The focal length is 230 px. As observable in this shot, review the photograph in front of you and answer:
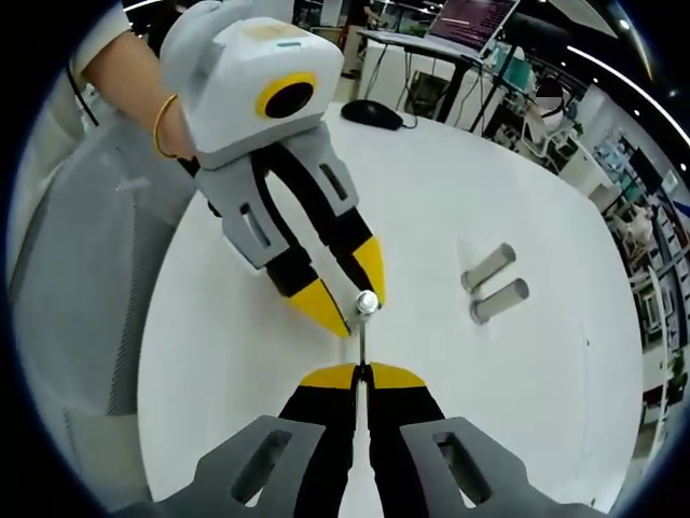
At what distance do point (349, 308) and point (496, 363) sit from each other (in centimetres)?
15.7

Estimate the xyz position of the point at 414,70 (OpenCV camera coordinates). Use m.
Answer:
(0.447, -1.485, 1.250)

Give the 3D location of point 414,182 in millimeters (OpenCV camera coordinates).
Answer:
(76, -106, 281)

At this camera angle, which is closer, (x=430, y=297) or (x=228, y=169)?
(x=228, y=169)

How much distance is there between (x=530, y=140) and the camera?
1395 mm

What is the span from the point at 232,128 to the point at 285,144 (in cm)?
4.6

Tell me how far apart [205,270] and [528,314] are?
35.4 cm

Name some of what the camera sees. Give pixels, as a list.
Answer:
- cotter pin [363, 343]

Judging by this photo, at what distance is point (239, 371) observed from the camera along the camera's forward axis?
0.15 meters

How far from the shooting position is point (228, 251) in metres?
0.19

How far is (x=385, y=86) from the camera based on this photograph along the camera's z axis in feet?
4.82

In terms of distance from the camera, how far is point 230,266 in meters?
0.19

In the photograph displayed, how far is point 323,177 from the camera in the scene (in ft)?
0.42

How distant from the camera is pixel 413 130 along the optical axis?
36.4 cm

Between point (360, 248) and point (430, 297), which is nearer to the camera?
point (360, 248)

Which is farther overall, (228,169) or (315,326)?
(315,326)

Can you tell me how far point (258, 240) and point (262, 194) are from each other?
0.03 metres

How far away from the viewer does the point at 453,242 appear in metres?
0.24
